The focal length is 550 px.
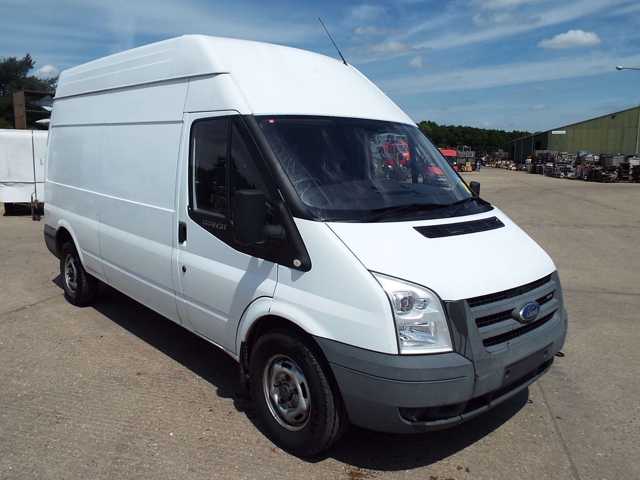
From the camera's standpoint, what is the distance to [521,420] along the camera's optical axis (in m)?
3.99

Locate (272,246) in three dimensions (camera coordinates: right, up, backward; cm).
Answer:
(-29, -4, -340)

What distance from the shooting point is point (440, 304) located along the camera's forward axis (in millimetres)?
2972

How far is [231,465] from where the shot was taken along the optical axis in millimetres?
3386

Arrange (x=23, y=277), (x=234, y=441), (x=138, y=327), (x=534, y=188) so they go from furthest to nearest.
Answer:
1. (x=534, y=188)
2. (x=23, y=277)
3. (x=138, y=327)
4. (x=234, y=441)

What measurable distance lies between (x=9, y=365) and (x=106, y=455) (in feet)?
6.50

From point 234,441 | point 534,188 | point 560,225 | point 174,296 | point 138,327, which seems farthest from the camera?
point 534,188

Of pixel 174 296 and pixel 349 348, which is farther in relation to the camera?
pixel 174 296

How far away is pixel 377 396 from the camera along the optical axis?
297cm

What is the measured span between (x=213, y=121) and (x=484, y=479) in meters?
2.92

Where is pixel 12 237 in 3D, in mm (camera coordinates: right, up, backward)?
(-6589, 45, -11778)

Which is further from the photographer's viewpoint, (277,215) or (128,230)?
(128,230)

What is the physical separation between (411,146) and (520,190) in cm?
2568

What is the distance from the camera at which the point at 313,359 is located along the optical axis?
3.19m

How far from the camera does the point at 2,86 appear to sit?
245 ft

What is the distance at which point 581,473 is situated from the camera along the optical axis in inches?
132

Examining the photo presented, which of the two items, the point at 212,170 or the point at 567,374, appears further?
the point at 567,374

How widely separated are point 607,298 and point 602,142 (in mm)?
61475

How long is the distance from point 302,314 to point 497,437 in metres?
1.69

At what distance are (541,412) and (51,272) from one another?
23.7ft

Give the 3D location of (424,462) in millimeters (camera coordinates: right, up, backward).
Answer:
(660, -1405, -3480)

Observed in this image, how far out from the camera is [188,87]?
4.16 m

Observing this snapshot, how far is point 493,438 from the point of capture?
3741mm
